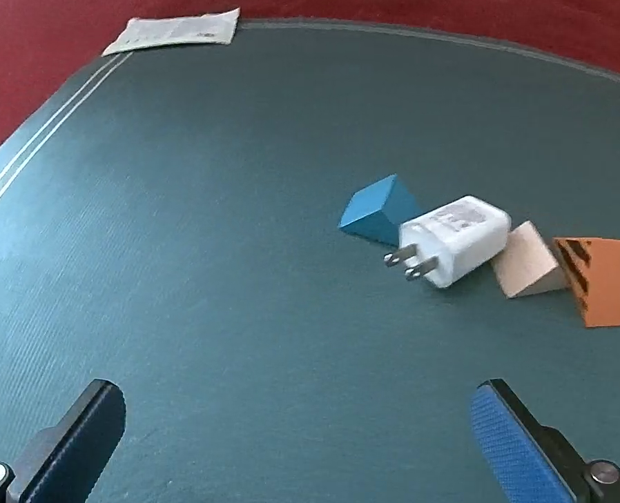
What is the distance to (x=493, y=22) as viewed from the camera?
0.443 m

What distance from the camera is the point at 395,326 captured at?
0.566 feet

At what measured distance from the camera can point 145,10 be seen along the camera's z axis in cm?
47.8

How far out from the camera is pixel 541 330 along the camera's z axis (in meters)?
0.169

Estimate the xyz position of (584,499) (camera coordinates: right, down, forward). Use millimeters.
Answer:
(44, 39, 48)

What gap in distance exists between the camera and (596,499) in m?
0.048

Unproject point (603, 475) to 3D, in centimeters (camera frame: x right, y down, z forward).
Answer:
(5.2, 4.0, 5.5)

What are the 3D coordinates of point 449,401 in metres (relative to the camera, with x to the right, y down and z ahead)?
(0.052, 0.056, 0.147)

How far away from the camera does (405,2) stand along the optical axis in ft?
1.464

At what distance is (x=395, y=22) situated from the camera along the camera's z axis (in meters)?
0.464

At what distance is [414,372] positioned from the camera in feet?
0.515

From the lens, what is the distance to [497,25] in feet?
1.456
